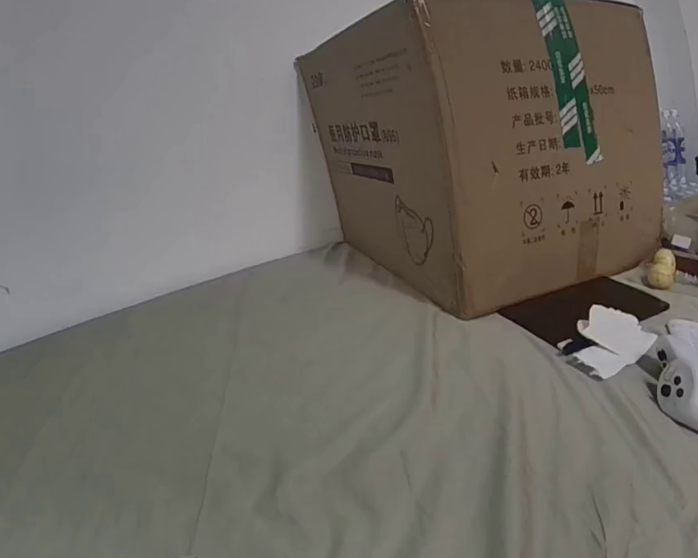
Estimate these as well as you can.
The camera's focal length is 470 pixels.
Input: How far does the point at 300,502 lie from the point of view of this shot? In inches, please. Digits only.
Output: 16.6
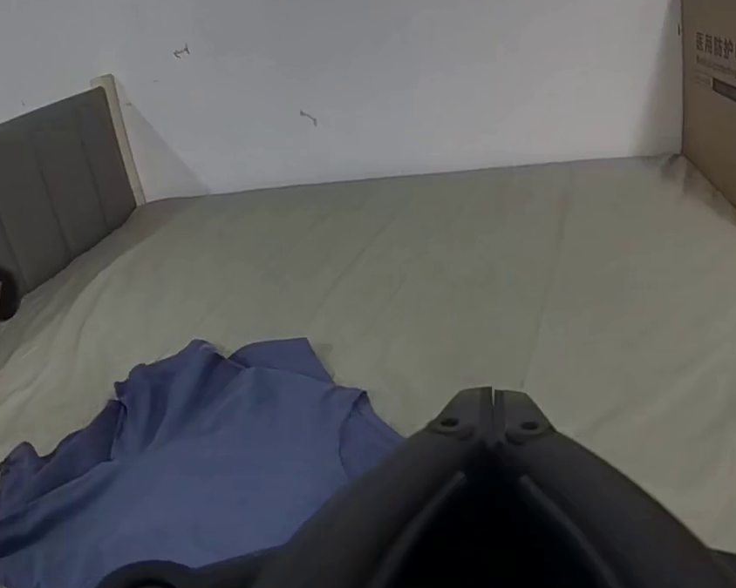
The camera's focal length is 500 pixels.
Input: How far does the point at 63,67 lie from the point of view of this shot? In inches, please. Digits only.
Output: 50.1
